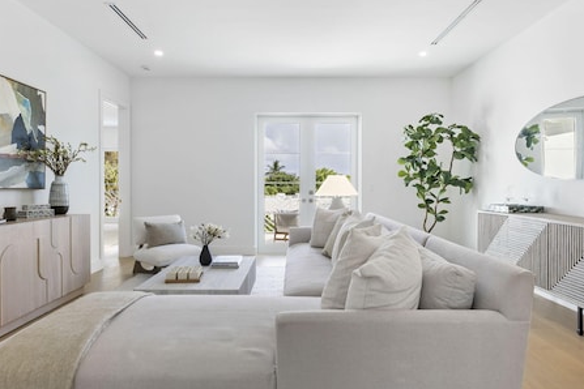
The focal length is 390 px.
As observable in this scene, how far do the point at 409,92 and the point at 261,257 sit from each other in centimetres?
341

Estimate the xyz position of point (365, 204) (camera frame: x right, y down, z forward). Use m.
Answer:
(1.13, 0.15, 6.04)

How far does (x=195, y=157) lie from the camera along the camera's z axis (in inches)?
236

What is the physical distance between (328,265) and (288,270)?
13.4 inches

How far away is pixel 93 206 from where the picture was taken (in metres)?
4.87

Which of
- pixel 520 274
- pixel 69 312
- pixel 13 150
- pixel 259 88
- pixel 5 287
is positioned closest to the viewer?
pixel 520 274

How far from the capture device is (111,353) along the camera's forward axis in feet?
4.73

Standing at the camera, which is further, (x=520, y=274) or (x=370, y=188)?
(x=370, y=188)

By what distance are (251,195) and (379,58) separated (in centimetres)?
269

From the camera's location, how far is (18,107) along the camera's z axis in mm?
3462

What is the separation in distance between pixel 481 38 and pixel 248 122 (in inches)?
130

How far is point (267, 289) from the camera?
3.99 meters

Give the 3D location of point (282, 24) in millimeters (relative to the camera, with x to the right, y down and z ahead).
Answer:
(-95, -1752, 3962)

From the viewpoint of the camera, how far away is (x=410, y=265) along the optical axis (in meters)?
1.52

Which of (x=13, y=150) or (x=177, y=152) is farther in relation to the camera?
(x=177, y=152)

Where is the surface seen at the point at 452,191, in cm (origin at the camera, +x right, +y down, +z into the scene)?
(247, -5, 600)

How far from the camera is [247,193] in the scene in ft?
19.7

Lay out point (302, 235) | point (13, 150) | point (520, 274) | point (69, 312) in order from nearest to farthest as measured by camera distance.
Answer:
point (520, 274)
point (69, 312)
point (13, 150)
point (302, 235)

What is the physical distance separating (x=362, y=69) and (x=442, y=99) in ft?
4.66

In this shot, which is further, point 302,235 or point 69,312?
point 302,235

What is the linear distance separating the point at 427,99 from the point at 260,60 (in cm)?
269

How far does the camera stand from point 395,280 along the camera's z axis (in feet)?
4.65

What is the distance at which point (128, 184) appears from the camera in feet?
19.4
